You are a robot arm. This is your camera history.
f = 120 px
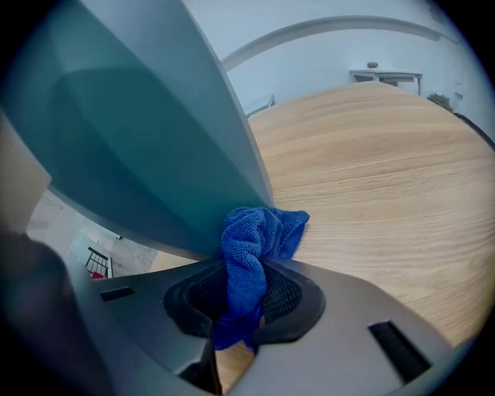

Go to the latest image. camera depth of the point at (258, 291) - 68 mm.
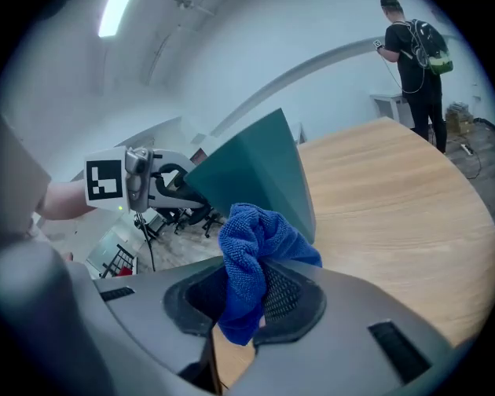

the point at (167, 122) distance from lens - 1810 mm.
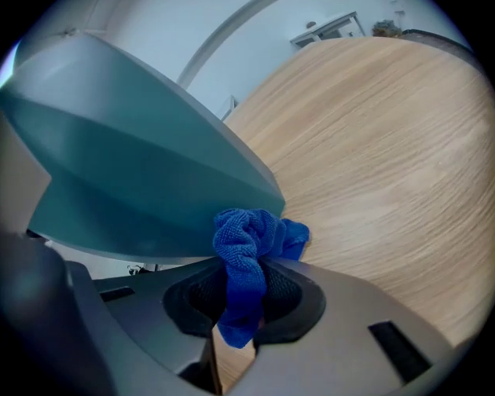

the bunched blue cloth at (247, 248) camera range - 78 mm.
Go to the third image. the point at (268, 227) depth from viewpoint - 98 mm.
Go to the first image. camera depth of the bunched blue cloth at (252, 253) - 73 mm.
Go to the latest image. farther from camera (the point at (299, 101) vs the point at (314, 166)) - The point at (299, 101).
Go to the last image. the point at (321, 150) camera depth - 147 mm.
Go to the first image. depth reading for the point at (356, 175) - 123 mm.
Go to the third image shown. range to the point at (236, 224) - 83 mm.
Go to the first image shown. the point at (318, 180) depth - 148 mm.
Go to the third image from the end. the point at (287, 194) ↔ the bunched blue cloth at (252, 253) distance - 111 mm.
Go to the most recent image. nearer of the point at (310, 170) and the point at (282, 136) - The point at (310, 170).
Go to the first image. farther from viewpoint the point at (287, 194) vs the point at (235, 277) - The point at (287, 194).
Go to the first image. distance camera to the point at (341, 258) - 89 mm.
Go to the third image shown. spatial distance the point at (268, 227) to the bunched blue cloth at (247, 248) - 29 mm.
